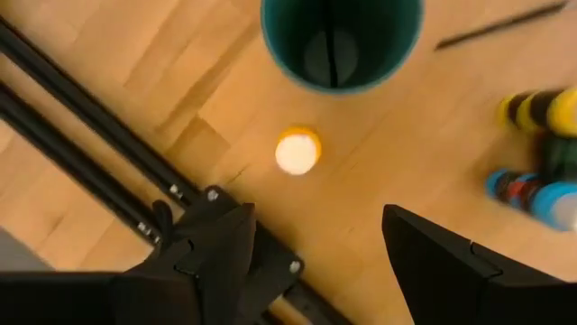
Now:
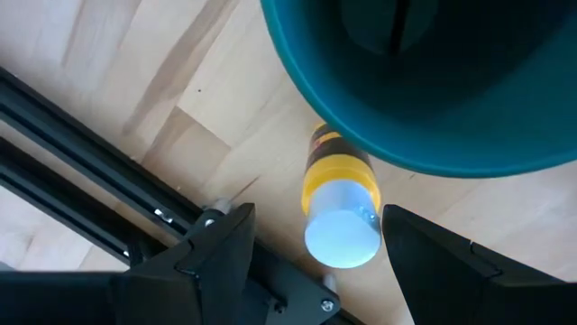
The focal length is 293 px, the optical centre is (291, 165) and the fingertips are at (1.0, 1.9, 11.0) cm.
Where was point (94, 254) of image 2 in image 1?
[114, 227]
